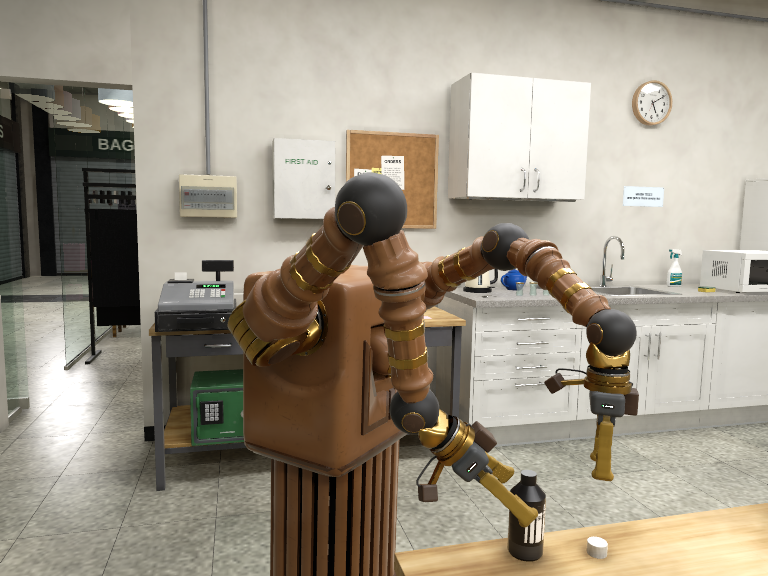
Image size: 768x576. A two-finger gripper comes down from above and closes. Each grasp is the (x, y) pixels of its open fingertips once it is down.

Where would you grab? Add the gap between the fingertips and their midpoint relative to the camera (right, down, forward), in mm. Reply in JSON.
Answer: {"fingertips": [[580, 547], [614, 555]], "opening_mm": 52, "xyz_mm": [344, 425, 915]}

